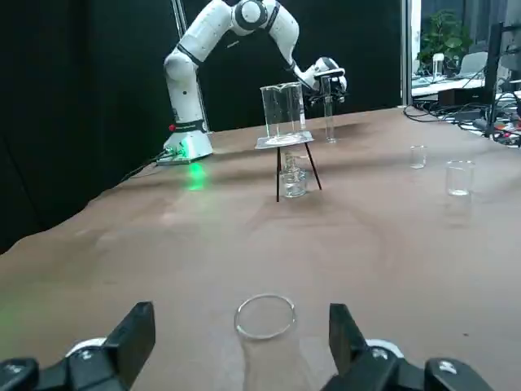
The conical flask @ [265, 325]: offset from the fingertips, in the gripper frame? 0.013 metres to the right, 0.120 metres down, 0.200 metres forward
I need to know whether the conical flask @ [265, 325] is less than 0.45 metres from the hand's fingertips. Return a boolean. True
